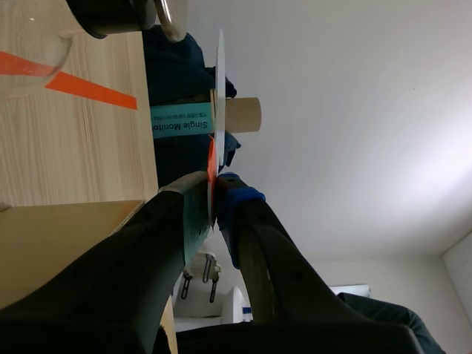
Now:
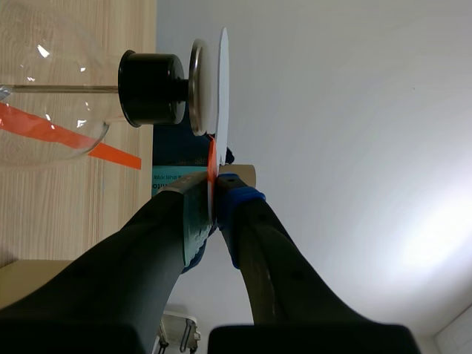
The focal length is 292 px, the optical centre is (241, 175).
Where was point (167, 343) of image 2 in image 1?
[191, 276]
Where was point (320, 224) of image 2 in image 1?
[331, 156]
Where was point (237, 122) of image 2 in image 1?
[237, 53]
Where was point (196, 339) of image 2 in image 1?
[217, 271]
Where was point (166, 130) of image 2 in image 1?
[160, 66]
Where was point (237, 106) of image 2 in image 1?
[236, 34]
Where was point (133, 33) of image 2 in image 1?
out of view
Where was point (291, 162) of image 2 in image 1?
[298, 93]
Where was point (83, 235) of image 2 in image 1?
[82, 180]
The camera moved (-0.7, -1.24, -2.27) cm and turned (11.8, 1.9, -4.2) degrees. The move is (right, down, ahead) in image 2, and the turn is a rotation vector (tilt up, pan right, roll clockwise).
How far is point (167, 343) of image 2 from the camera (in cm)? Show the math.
Match in image 1: (191, 276)
Lens distortion: small
Without the rotation = (191, 276) rotated by (-11.8, -1.9, 4.2) degrees = (165, 346)
Shift in y = 346 − 343 = 3 px, too small to triangulate
Depth ≈ 213.8 cm
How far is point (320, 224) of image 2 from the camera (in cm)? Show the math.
Match in image 1: (331, 156)
Lens distortion: small
Without the rotation = (331, 156) rotated by (-11.8, -1.9, 4.2) degrees = (320, 223)
Shift in y = 223 − 224 = -1 px, too small to triangulate
Depth ≈ 140.4 cm
